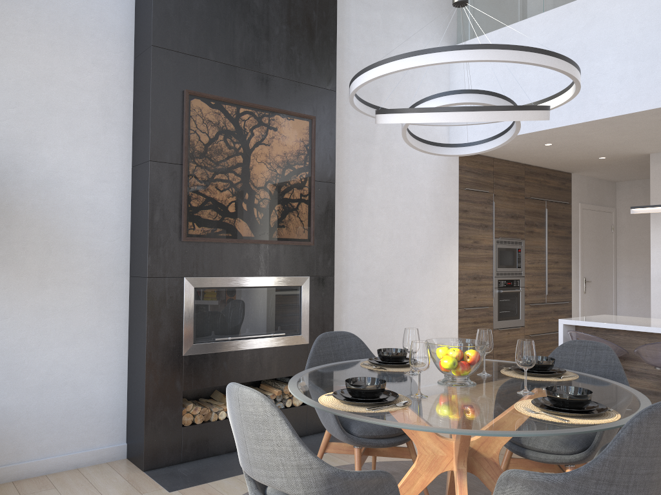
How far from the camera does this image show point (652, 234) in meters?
6.01

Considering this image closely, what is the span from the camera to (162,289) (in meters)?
3.63

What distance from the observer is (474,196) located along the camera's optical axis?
241 inches

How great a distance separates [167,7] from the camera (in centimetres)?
369

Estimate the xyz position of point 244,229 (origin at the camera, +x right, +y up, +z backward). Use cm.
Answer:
(-60, 12, -399)

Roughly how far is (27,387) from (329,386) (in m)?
2.08

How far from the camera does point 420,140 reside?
277 centimetres

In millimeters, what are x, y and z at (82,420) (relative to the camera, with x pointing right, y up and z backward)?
(-1570, -1099, -3630)

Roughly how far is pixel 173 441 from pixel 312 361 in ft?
3.77

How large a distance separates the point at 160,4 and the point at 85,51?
569 mm

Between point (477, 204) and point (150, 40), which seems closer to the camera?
point (150, 40)

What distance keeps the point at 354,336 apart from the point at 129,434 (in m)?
1.63

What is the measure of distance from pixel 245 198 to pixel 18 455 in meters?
2.11

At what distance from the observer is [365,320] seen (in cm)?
513

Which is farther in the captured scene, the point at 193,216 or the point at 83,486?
the point at 193,216

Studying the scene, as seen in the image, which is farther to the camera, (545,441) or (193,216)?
(193,216)

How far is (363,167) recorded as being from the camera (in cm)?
514

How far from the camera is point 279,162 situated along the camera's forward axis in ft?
13.7

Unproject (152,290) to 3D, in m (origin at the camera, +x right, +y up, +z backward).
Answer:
(-1.12, -0.27, -3.60)

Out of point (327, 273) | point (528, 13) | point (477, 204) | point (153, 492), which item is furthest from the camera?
point (477, 204)

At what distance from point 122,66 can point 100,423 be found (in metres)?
2.35

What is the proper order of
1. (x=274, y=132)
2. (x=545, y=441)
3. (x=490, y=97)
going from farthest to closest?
(x=274, y=132)
(x=545, y=441)
(x=490, y=97)

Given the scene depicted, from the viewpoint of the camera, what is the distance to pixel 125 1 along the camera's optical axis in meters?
3.84
